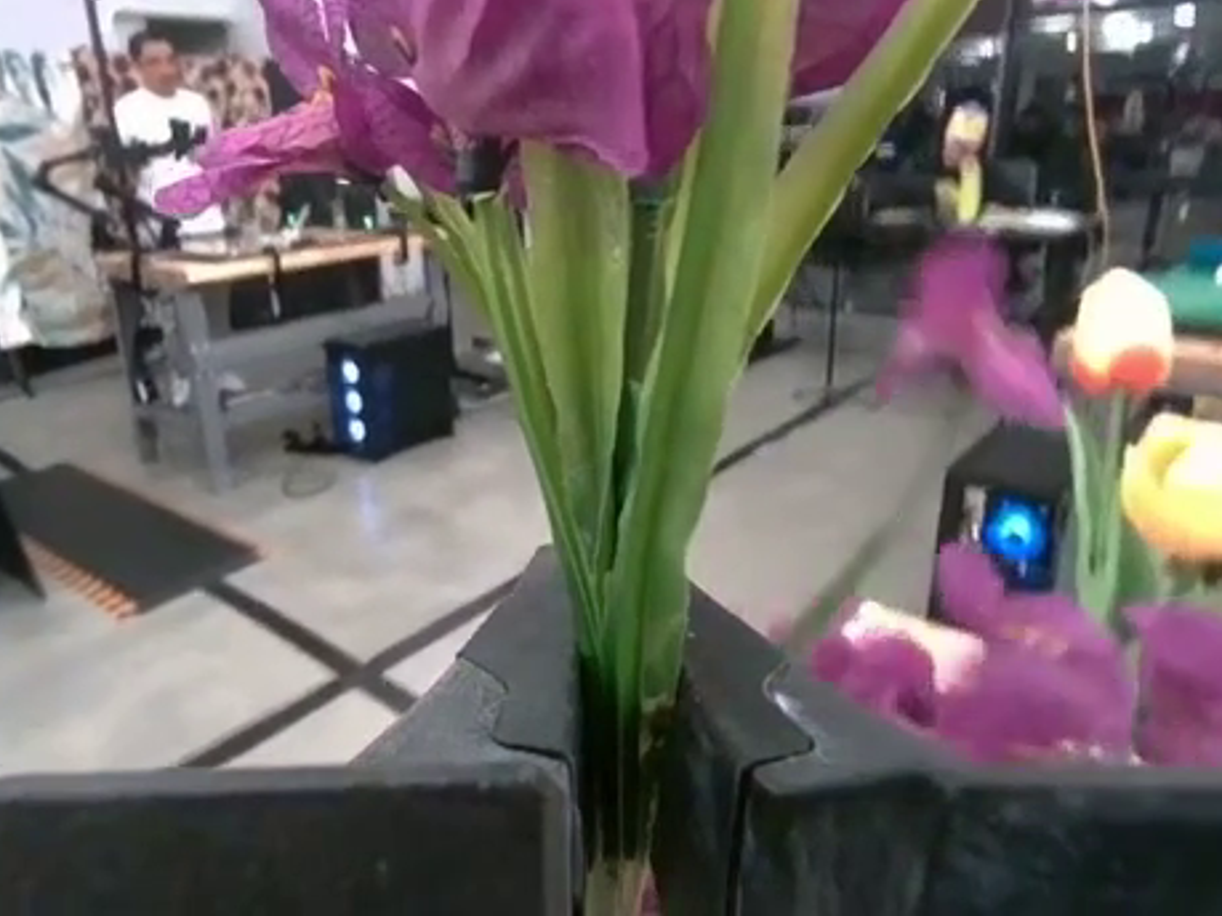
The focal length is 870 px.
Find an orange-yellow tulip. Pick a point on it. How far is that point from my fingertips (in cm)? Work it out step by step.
Where the fingertips would meet: at (602, 596), depth ≈ 11.0 cm
Orange-yellow tulip: at (1210, 493), depth ≈ 20.3 cm
Ahead = object depth − fingertip depth = 20.3 − 11.0 = 9.3 cm
Right of the fingertips ≈ 15.4 cm
Down from the fingertips ≈ -0.7 cm
Straight-line distance = √(ahead² + right² + down²) = √(9.3² + 15.4² + (-0.7)²) = 18.0 cm
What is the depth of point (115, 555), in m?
2.86
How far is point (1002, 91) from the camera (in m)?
3.95
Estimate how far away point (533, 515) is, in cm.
302.7
